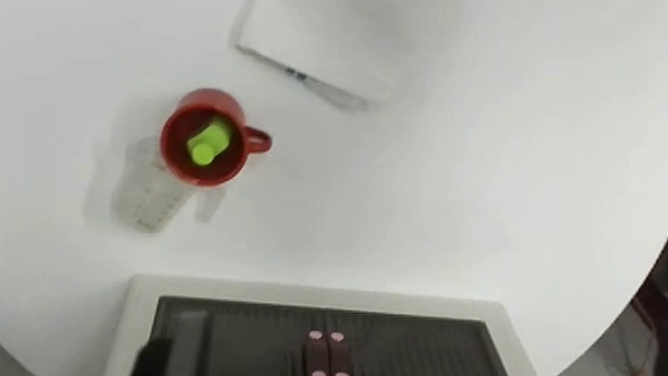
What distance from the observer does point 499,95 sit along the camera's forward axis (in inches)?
34.78

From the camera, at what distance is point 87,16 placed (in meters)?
0.838

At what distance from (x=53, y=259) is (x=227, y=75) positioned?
0.314 meters

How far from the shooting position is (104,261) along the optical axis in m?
0.946

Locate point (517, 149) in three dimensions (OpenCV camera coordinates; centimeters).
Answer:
(20.1, -4.1, 90.8)

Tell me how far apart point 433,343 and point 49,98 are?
507 millimetres

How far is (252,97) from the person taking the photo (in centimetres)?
87.5

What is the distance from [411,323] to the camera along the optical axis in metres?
0.940

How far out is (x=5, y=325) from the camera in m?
0.978

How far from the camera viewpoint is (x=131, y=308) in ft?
2.950

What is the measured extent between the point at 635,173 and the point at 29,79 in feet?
2.220

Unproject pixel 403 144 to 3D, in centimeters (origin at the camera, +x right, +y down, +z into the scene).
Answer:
(7.6, -4.7, 90.0)

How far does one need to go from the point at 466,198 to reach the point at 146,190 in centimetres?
36.6

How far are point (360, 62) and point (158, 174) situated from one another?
0.258 metres

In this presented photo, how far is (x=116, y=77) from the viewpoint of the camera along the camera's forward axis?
0.863 m

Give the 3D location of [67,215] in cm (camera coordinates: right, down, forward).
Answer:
(-31.3, 3.2, 92.1)

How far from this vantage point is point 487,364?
0.885 m

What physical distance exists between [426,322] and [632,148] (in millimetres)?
299
